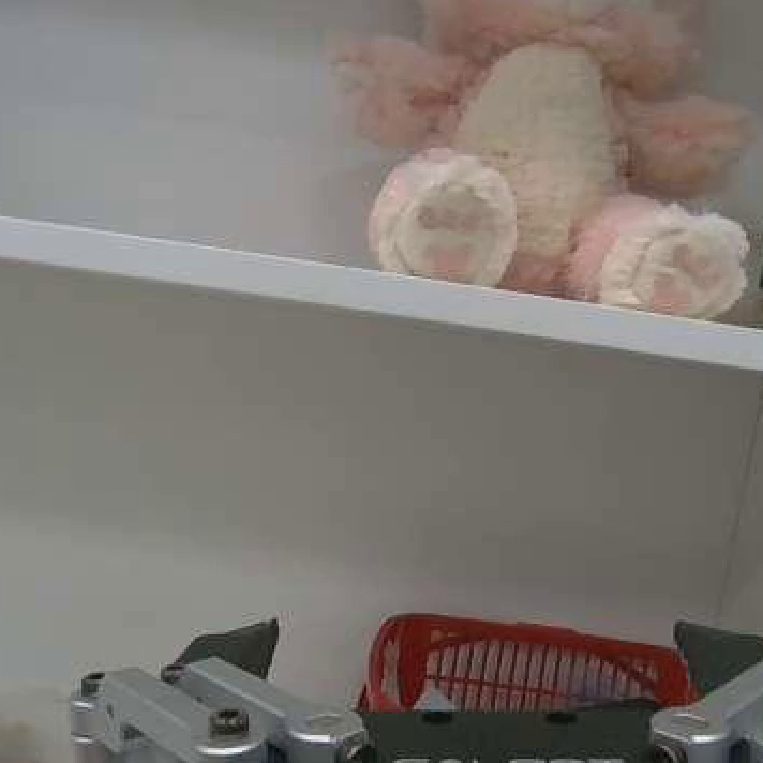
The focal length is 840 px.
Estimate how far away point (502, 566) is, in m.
0.633
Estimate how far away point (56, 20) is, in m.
0.583
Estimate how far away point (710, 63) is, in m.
0.583
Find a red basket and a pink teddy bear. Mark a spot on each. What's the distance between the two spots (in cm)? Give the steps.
Red basket: at (487, 665), depth ≈ 63.0 cm
Pink teddy bear: at (536, 112), depth ≈ 47.4 cm
Gap across the image ≈ 35.4 cm
Depth gap = 63.0 − 47.4 = 15.6 cm
Straight-line distance = √(gap across the image² + depth gap²) = √(35.4² + 15.6²) = 38.7 cm
